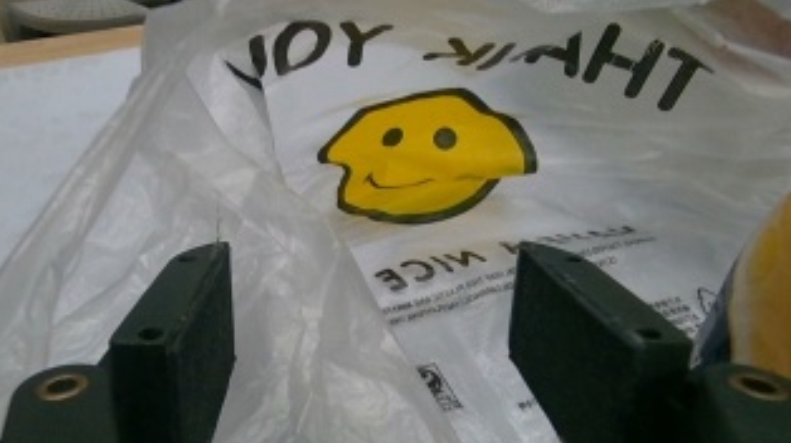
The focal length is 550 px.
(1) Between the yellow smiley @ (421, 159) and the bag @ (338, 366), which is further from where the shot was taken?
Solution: The yellow smiley.
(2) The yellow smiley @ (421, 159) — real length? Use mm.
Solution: Around 94 mm.
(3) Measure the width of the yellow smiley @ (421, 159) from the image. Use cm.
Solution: Around 6.4 cm.
